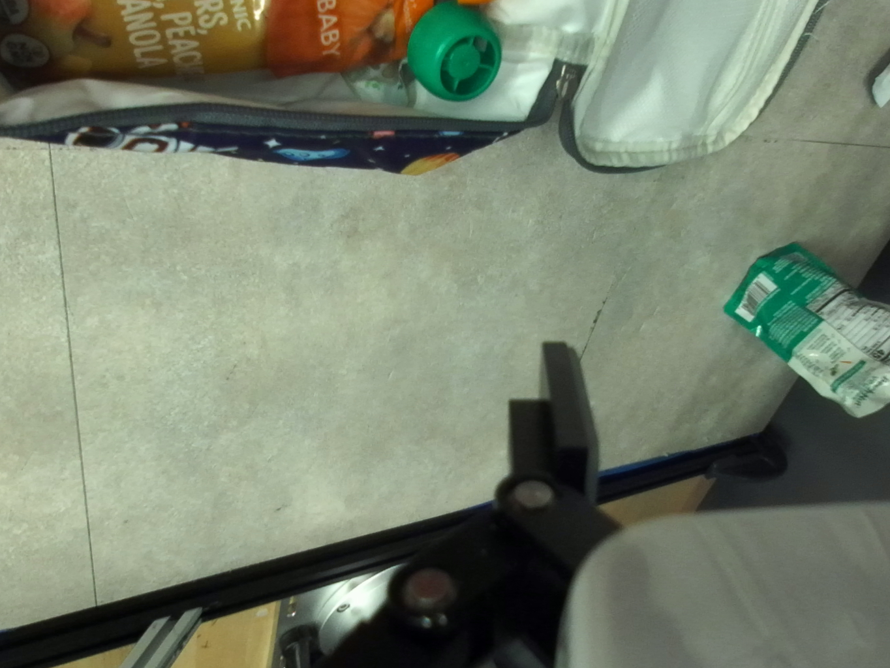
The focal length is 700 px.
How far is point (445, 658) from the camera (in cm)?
9.5
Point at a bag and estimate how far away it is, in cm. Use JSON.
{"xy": [658, 69], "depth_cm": 32.0}
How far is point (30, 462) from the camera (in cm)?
32.7
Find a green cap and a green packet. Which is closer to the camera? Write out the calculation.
Green cap: at (454, 42), depth ≈ 23.9 cm
Green packet: at (862, 349), depth ≈ 46.2 cm
Comparison: 23.9 < 46.2
Answer: green cap
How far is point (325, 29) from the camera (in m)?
0.230
